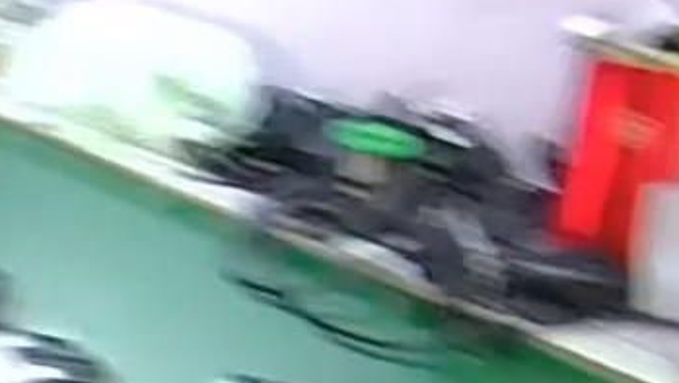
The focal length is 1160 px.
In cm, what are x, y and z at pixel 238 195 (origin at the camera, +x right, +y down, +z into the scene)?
(-8.9, 0.3, 101.9)

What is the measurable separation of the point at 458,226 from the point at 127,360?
0.28 m

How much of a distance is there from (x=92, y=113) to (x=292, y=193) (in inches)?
10.33

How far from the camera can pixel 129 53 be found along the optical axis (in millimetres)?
1194

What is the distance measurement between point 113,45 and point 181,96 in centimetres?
11.9

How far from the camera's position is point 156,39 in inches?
47.66

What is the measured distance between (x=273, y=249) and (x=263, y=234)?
28 mm

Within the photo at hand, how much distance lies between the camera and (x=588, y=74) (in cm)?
92.8

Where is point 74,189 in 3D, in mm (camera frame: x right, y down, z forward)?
(-241, -2, 1043)

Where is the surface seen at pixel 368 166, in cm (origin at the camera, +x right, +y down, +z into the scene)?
(2.4, -2.2, 101.8)

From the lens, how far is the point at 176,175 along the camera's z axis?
3.493ft

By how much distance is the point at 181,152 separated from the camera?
109.2cm

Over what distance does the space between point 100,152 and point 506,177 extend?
1.297 feet

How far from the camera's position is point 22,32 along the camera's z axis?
1223mm

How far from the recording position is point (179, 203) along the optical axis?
1015 mm

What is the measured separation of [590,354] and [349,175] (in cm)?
26.1

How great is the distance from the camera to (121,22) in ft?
4.08

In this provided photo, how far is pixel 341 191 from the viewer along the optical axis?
99.5 cm
